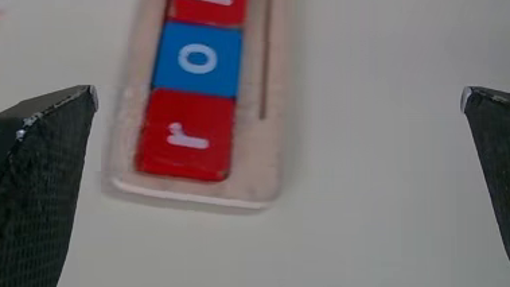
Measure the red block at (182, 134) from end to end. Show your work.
True span: about 3.1 cm
Edge pixels: (142, 129), (231, 141)
Span in pixels = sqrt((231 - 142)^2 + (141 - 129)^2) = 90 px
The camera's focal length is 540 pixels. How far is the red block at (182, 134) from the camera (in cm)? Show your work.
Distance from the camera = focal length * true span / span in pixels = 540 * 3.1 / 90 = 18.6 cm
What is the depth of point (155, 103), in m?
0.192
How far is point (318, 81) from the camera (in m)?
0.213
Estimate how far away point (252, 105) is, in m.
0.200
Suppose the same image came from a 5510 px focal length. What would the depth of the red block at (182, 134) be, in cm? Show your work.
Distance from the camera = focal length * true span / span in pixels = 5510 * 3.1 / 90 = 189.8 cm
